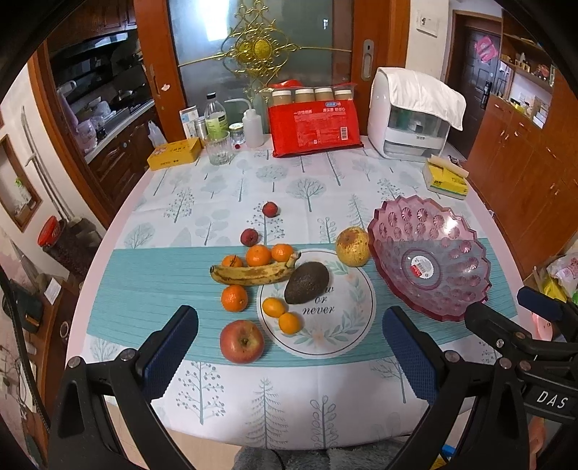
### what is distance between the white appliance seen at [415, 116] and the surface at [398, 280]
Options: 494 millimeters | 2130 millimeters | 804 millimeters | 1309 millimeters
494 millimeters

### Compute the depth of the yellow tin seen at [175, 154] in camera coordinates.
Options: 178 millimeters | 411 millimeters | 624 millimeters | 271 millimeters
624 millimeters

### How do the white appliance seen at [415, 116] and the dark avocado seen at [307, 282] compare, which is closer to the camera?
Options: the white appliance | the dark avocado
the dark avocado

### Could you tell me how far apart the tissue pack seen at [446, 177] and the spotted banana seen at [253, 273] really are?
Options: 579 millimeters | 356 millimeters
579 millimeters

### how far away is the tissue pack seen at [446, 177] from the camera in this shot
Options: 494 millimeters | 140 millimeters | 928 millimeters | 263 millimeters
494 millimeters

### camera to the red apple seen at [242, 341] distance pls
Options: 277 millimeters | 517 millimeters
277 millimeters

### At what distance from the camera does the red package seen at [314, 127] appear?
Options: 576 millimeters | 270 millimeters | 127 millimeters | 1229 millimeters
576 millimeters

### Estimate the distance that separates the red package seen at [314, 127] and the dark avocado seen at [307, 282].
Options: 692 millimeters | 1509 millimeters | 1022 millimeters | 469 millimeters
469 millimeters

